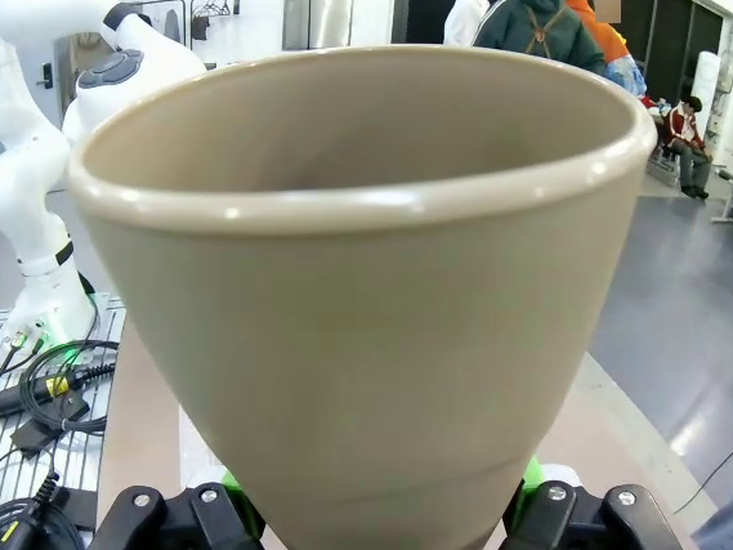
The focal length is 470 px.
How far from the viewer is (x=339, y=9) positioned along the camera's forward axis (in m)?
3.46

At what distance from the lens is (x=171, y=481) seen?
0.43 metres

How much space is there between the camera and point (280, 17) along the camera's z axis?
336.1 cm

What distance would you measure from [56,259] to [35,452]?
1.101 feet

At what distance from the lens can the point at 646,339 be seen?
2019 millimetres

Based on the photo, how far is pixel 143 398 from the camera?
20.45 inches

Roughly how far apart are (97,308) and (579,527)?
99.6 cm

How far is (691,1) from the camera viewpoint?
3.88m

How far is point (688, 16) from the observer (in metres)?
3.98

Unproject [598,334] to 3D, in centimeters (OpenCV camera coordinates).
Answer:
(111.3, 28.3, 203.9)

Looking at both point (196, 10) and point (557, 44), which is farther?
point (196, 10)

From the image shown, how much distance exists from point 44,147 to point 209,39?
10.530ft

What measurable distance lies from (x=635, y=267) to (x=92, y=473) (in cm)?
299.0

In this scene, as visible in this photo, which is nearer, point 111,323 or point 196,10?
point 111,323

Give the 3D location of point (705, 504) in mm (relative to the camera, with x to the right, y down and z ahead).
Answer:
(1180, 801, 1175)

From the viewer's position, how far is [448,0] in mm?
3619

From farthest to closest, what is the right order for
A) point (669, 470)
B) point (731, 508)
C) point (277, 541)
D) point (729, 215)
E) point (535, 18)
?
point (729, 215) > point (535, 18) > point (669, 470) > point (731, 508) > point (277, 541)
